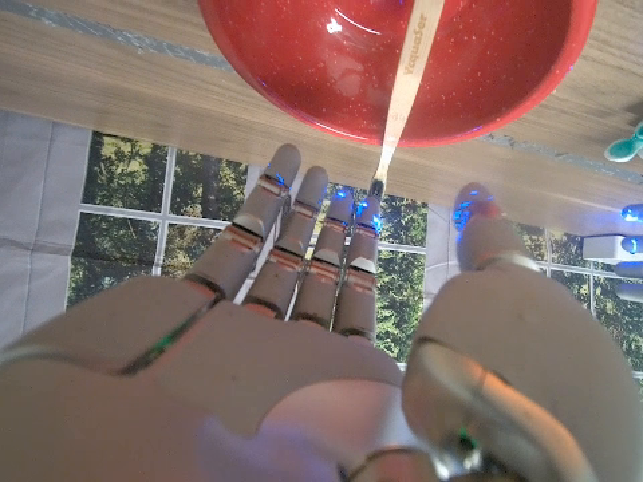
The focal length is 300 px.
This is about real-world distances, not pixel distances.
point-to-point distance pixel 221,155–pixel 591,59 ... 0.47 m.
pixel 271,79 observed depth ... 0.19 m.
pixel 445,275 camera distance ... 0.54 m.
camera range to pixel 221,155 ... 0.51 m.
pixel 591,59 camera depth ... 0.17 m.
